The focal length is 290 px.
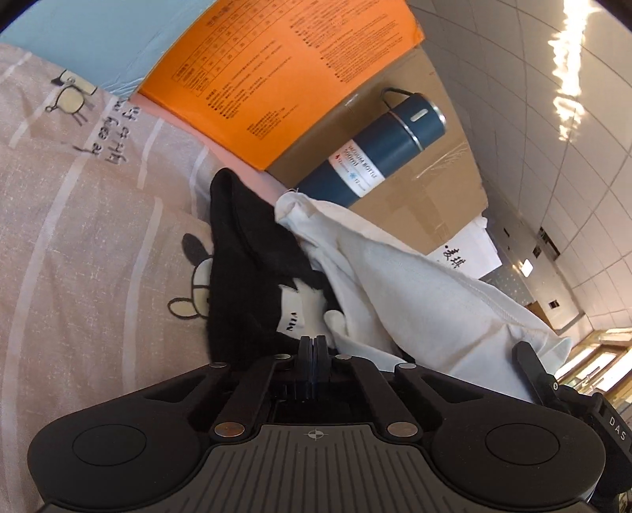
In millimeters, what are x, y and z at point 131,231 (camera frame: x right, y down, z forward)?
(-82, -18, 111)

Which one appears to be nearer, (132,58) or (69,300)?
(69,300)

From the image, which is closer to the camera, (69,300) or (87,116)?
(69,300)

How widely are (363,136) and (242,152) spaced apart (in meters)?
0.15

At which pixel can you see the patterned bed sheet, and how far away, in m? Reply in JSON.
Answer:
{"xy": [79, 236], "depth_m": 0.088}

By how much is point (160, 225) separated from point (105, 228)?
2.9cm

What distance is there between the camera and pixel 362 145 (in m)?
0.32

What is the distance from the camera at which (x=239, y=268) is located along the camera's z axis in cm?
16.7

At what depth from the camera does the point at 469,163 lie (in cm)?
46.1

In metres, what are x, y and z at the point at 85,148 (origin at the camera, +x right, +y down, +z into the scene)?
(-0.147, -0.079, 0.132)

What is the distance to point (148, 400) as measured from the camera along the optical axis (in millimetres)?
64

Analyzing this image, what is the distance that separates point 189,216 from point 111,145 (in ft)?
0.30

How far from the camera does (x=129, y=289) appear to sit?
10.5cm

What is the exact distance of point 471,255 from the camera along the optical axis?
69.9 cm

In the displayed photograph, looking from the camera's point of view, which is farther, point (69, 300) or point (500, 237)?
point (500, 237)

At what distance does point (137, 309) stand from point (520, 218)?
5727 millimetres

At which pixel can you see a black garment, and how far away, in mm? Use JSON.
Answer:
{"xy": [245, 252], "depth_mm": 178}

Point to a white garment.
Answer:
[414, 284]

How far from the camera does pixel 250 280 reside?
0.17 m

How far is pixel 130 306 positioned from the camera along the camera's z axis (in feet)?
0.34
